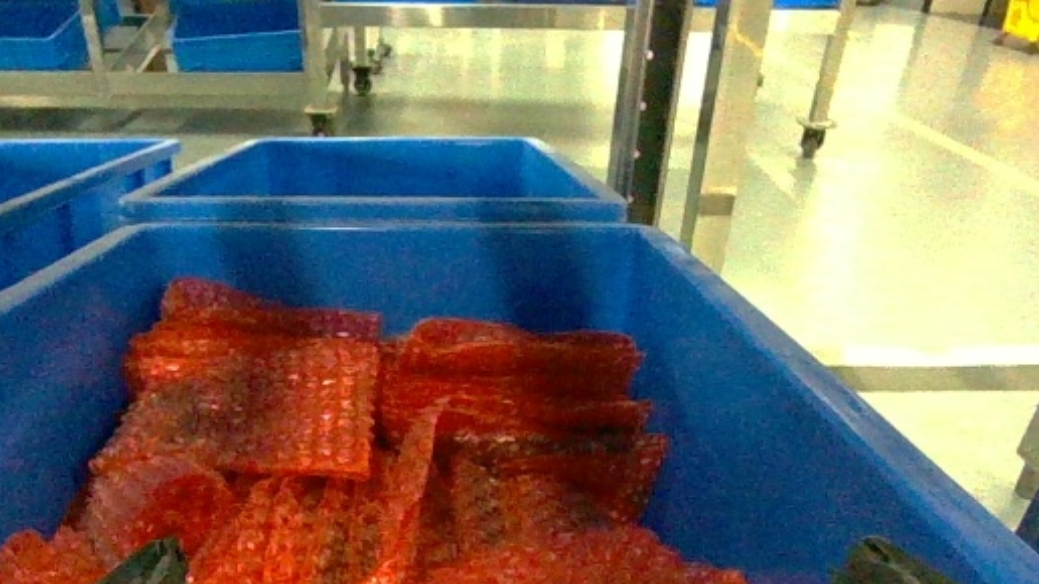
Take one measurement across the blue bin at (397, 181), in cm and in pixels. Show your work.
True span ≈ 34.7 cm
Endpoints: (162, 181), (595, 181)
Span in pixels = 595 - 162 = 433 px
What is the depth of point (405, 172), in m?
0.964
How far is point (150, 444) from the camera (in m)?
0.401
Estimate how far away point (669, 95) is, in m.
0.763
